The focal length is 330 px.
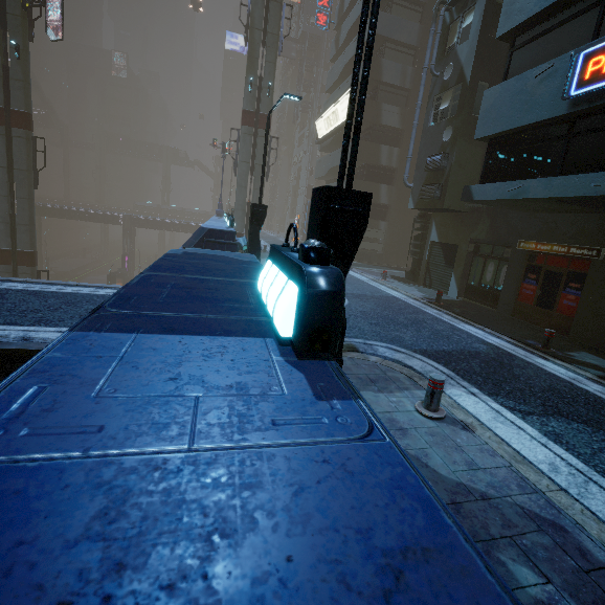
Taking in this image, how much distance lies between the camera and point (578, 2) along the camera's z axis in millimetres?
8019

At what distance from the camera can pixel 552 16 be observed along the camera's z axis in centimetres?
866

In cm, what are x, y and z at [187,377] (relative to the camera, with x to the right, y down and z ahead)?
(-42, 28, 127)

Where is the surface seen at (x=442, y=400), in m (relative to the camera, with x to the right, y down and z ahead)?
(2.35, 1.64, 5.60)

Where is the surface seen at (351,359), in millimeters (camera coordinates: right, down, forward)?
(1013, 1166, 6908)

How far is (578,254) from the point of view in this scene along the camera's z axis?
10195 mm

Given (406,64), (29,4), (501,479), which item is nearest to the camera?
(501,479)

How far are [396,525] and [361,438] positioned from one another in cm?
30

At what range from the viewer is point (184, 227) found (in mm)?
57744

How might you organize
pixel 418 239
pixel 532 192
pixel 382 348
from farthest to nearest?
1. pixel 418 239
2. pixel 532 192
3. pixel 382 348

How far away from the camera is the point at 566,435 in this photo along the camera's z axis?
5007 mm

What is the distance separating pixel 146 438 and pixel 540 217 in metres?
14.3

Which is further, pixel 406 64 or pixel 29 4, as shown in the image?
pixel 406 64

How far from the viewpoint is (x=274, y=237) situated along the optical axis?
47.3m

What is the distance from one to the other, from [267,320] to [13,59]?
3012cm

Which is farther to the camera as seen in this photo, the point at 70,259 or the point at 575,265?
the point at 70,259

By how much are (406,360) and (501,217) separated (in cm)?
960

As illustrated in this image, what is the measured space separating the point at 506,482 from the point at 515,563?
113 centimetres

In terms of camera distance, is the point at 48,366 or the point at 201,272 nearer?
the point at 48,366

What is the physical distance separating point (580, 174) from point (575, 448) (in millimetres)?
6314

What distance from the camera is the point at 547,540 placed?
3.16 meters

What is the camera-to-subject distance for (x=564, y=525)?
3.35m

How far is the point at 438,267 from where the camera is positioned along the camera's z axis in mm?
17133
